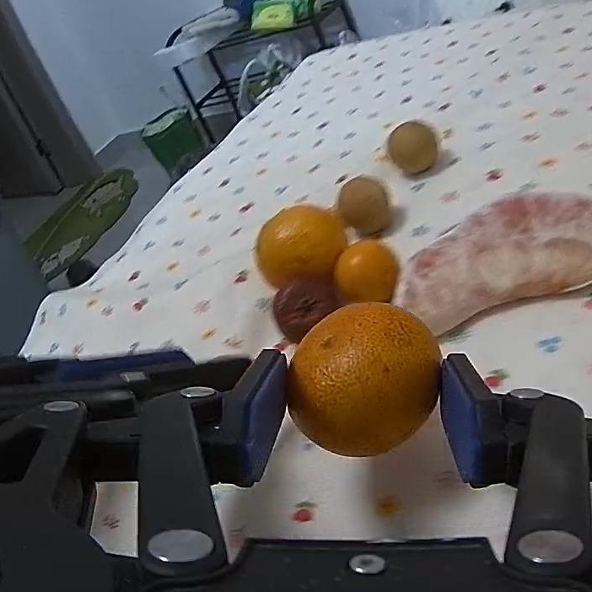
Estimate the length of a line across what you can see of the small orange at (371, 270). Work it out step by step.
Real size: about 2.5 cm
Edges: (334, 270), (398, 271)
Size in pixels = sqrt((398 - 334)^2 + (271 - 270)^2) = 64 px
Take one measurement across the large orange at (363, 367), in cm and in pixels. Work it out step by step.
Real size: about 3.4 cm
Edges: (361, 456), (366, 303)
Size in pixels = sqrt((366 - 361)^2 + (456 - 303)^2) = 153 px
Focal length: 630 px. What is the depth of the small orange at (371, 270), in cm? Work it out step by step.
Depth = focal length * real size / size in pixels = 630 * 2.5 / 64 = 24.6 cm
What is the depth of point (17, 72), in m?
2.482
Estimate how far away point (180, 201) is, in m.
0.389
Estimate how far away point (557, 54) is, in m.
0.381
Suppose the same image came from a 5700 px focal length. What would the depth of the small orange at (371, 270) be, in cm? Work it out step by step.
Depth = focal length * real size / size in pixels = 5700 * 2.5 / 64 = 222.7 cm
